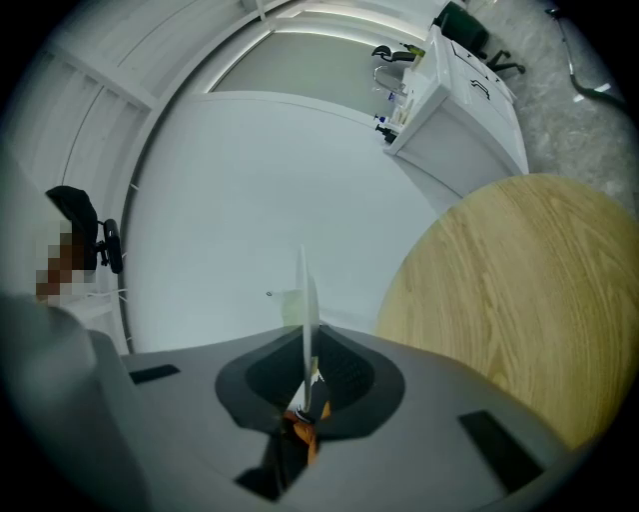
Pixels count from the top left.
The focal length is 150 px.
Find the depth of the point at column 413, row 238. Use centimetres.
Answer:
78.1 centimetres
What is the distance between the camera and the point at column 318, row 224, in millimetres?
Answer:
789 millimetres
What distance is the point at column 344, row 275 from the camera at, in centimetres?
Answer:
80.7 centimetres
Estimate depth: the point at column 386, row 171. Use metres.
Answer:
0.754 metres
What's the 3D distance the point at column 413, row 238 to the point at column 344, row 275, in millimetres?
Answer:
454 millimetres
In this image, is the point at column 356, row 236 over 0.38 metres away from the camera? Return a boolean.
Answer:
true
